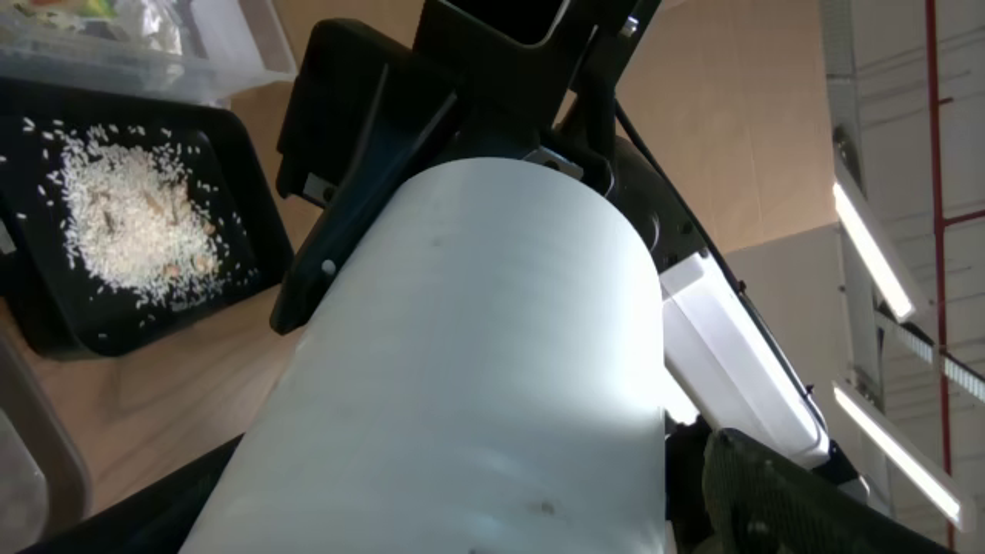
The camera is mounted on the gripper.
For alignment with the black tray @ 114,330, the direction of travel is left.
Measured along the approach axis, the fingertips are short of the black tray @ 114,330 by 25 cm.
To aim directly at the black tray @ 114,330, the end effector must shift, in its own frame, down.
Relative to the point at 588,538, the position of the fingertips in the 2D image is higher.
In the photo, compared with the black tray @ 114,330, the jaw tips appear lower.
